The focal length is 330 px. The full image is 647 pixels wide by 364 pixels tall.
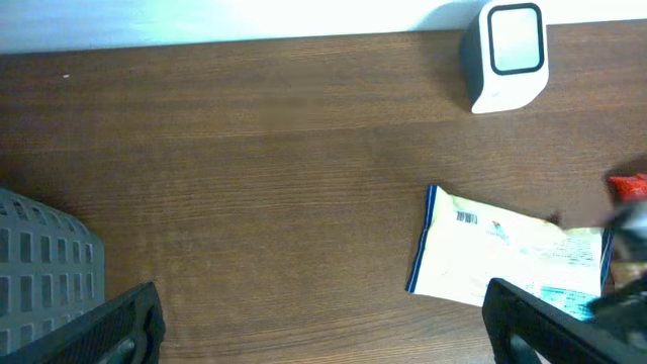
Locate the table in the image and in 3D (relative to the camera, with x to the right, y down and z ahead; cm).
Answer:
(253, 152), at (-9.7, -4.1, 44.0)

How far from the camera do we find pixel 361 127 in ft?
1.486

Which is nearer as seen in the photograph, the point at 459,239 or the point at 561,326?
the point at 561,326

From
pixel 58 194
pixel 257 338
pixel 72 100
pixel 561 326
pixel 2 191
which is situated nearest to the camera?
pixel 561 326

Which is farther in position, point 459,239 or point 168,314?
point 459,239

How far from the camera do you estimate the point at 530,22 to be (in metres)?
0.402

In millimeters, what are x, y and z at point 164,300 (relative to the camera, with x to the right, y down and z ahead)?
(-194, 142, 392)

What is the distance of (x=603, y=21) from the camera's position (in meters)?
0.508

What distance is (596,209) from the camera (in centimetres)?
43.9

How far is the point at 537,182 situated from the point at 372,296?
0.274 m

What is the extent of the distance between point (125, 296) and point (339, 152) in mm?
376

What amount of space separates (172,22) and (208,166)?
0.202m

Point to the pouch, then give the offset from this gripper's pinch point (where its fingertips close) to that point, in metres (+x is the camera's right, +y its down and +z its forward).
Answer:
(505, 252), offset (0.233, 0.056, 0.325)

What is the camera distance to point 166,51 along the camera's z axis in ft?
1.539

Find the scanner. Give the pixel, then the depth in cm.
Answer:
(511, 51), 40.5 cm

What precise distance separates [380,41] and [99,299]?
19.66 inches

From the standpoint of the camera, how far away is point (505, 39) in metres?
0.404

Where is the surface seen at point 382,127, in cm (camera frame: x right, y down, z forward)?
(7.9, -7.6, 45.4)

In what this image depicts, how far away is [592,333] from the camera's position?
0.066 m

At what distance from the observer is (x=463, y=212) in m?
0.430
